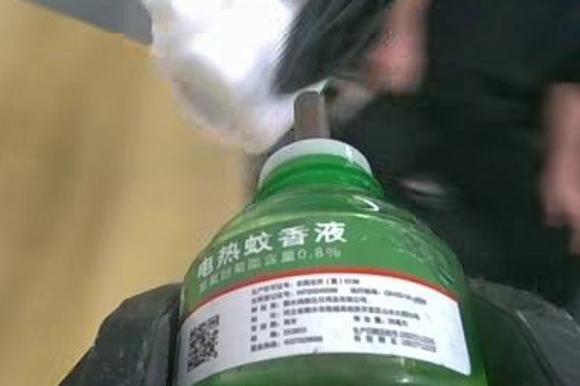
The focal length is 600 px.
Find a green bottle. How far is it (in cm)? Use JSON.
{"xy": [332, 377], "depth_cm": 6.4}
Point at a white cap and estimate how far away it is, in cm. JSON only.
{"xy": [315, 146], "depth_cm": 9.8}
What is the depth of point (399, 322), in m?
0.07
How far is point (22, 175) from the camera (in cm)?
41.2
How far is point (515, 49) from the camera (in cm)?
93.6
